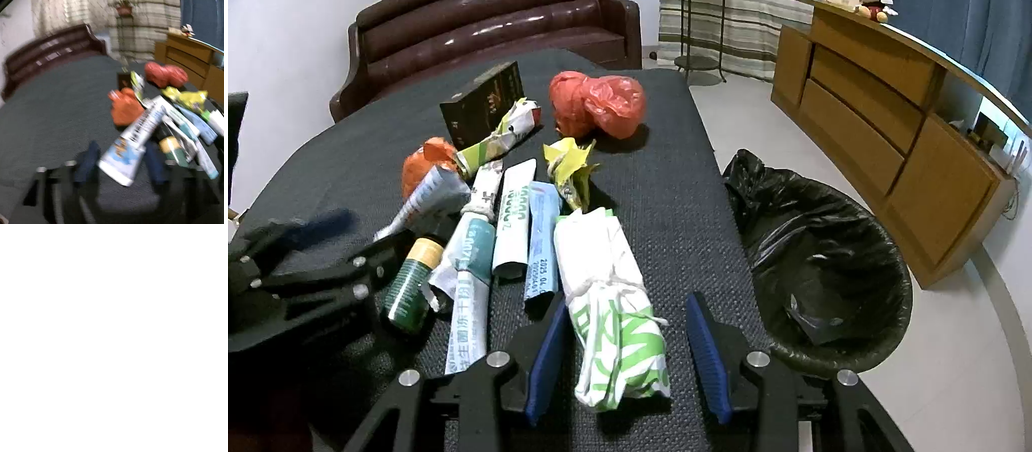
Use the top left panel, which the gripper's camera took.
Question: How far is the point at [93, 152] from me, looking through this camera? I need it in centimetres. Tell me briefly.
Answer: From where the picture was taken, the point at [93, 152] is about 8.8cm away.

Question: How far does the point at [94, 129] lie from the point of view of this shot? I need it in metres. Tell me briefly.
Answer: From where the picture was taken, the point at [94, 129] is about 0.140m away.

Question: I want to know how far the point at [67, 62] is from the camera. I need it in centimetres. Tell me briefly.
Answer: The estimated depth of the point at [67, 62] from the camera is 132.2cm.

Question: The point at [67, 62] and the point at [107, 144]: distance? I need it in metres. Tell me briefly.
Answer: The point at [107, 144] lies at a distance from the point at [67, 62] of about 1.562m.

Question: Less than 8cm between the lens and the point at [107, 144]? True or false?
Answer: False

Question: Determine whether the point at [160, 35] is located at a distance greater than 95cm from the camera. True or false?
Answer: True

